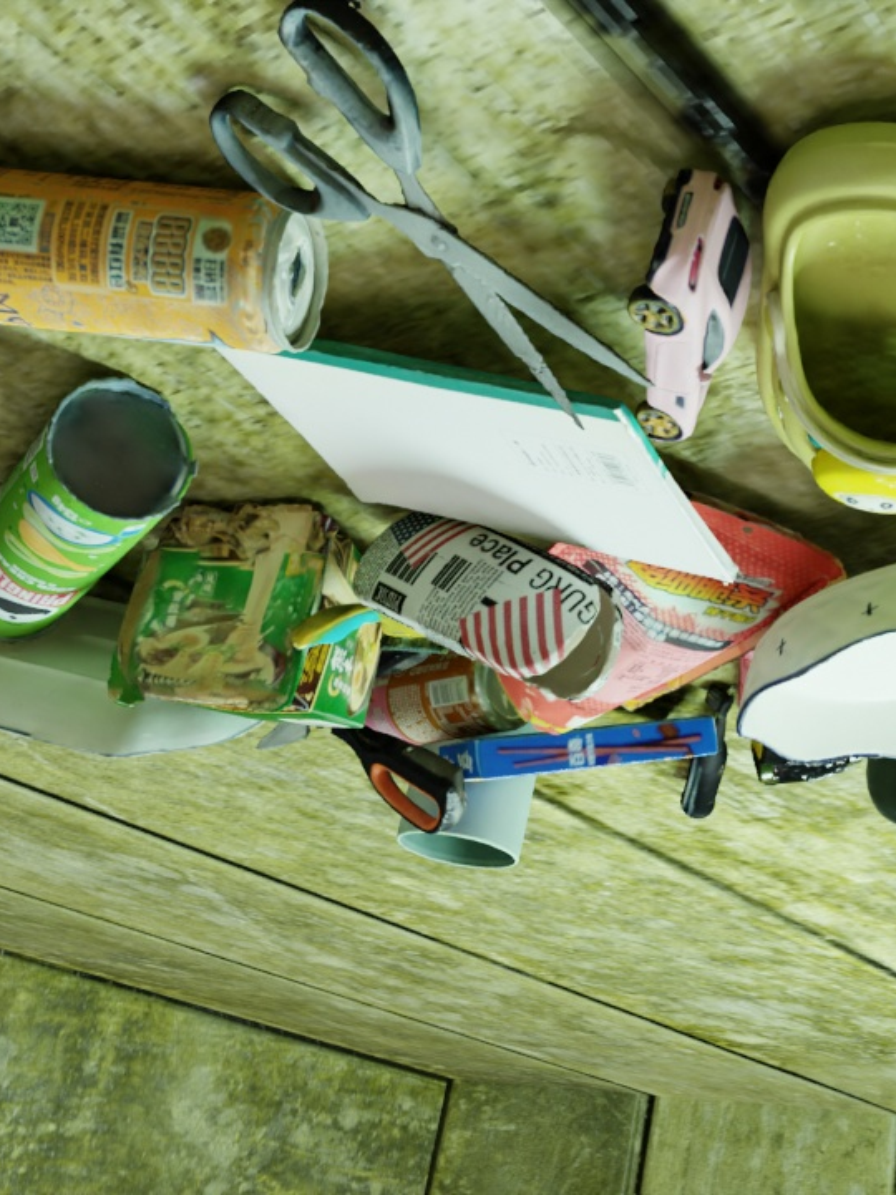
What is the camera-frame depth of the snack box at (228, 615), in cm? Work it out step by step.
Edge pixels: (119, 630), (381, 630)
Physical size across the line of sight ≈ 14.3 cm
Apparent size = 381 - 119 = 262 px
Focal length ≈ 1520 px
Depth = focal length · physical size / apparent size = 1520 · 14.3 / 262 = 83.0 cm
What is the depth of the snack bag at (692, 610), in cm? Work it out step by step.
Edge pixels: (499, 678), (839, 561)
Physical size across the line of sight ≈ 18.5 cm
Apparent size = √((839 - 499)² + (678 - 561)²) = 360 px
Depth = focal length · physical size / apparent size = 1520 · 18.5 / 360 = 78.1 cm
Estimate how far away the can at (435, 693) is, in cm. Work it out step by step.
Edge pixels: (364, 721), (508, 697)
Physical size across the line of sight ≈ 9.2 cm
Apparent size = √((508 - 364)² + (721 - 697)²) = 146 px
Depth = focal length · physical size / apparent size = 1520 · 9.2 / 146 = 95.8 cm
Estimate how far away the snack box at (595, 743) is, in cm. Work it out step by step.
Edge pixels: (446, 759), (719, 734)
Physical size across the line of sight ≈ 17.2 cm
Apparent size = √((719 - 446)² + (759 - 734)²) = 274 px
Depth = focal length · physical size / apparent size = 1520 · 17.2 / 274 = 95.4 cm
